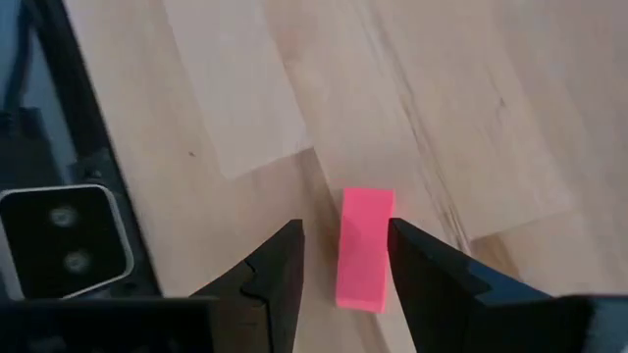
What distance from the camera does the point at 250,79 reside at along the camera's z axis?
14.1 centimetres

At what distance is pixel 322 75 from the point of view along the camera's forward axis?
0.438 ft

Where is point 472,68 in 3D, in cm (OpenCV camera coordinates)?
(5.8, -4.2, 12.0)

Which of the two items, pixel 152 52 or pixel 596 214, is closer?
pixel 596 214

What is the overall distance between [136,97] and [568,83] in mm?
184

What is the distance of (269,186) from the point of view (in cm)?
14.0

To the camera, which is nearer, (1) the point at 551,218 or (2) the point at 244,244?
(1) the point at 551,218

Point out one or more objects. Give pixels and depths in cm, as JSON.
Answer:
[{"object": "tiny pink eraser", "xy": [365, 248], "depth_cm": 12.1}]

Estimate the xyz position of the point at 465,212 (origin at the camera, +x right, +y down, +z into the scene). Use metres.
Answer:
(0.056, 0.013, 0.122)

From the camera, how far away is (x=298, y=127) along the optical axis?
136 mm

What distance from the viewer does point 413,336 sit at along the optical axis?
8.5cm

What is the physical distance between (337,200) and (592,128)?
0.096m

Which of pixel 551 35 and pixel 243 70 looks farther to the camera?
pixel 243 70

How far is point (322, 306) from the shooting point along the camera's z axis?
0.444ft

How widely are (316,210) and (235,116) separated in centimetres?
5.6

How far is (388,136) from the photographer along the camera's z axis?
0.128 metres

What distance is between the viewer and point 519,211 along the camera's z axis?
4.63 inches
